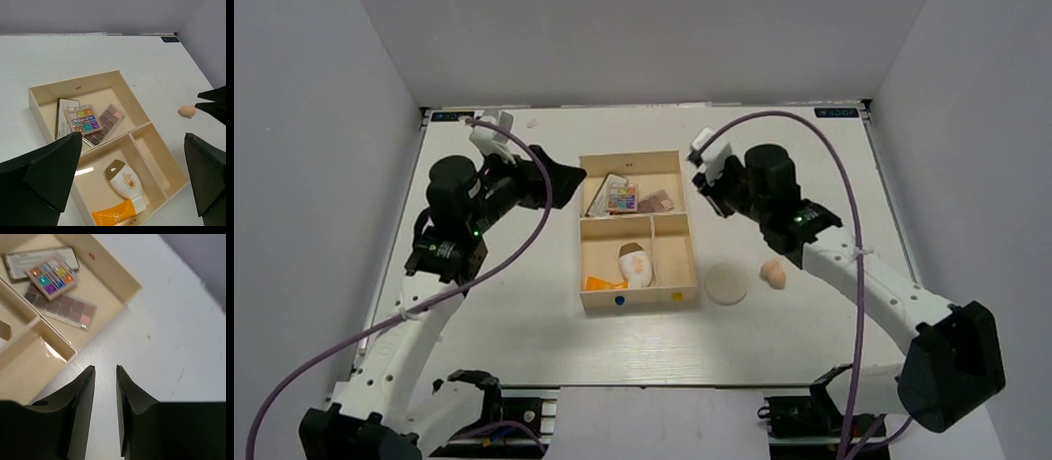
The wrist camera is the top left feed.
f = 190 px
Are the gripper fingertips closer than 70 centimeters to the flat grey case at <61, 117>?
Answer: yes
